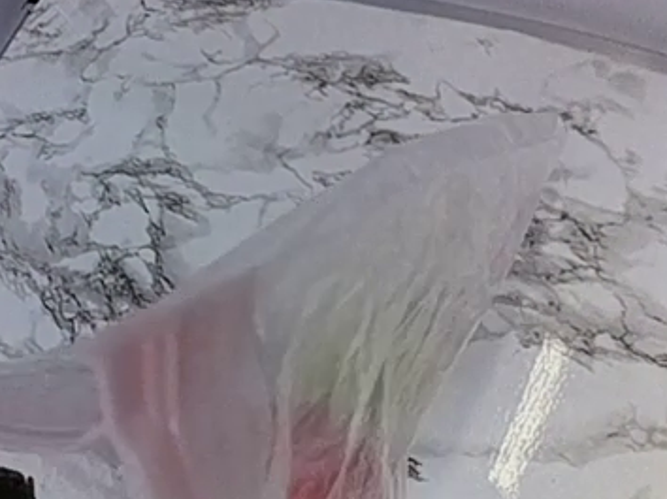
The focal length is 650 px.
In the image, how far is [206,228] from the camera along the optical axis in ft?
1.534

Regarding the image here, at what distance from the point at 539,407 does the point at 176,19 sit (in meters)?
0.446

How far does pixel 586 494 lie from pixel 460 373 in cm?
10.7

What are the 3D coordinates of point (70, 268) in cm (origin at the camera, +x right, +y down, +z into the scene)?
(-20.7, 1.5, 48.6)

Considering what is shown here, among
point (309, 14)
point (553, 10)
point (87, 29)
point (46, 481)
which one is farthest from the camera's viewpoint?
point (87, 29)

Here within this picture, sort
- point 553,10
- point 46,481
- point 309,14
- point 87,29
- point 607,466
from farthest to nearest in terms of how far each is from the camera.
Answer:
point 87,29 > point 309,14 > point 553,10 > point 46,481 > point 607,466

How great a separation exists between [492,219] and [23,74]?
479 mm

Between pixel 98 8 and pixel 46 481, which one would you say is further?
pixel 98 8

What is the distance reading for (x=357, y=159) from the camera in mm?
459

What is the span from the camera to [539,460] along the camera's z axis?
35.7 centimetres

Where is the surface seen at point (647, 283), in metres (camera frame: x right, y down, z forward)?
(0.198, 0.020, 0.379)

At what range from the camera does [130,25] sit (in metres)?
0.573

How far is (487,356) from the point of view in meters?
0.388

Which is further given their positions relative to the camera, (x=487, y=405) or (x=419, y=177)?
(x=419, y=177)

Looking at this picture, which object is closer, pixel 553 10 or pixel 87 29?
pixel 553 10

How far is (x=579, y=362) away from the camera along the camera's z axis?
1.222 ft

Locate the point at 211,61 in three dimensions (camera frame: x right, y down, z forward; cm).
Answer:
(-10.0, -16.0, 52.9)

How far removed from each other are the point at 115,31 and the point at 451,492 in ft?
1.631

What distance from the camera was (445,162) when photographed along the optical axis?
0.433m

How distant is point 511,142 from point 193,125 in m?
0.247

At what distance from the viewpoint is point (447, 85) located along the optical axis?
0.464 m

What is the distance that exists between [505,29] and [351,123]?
0.142 meters

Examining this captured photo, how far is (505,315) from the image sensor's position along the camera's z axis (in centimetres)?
39.4
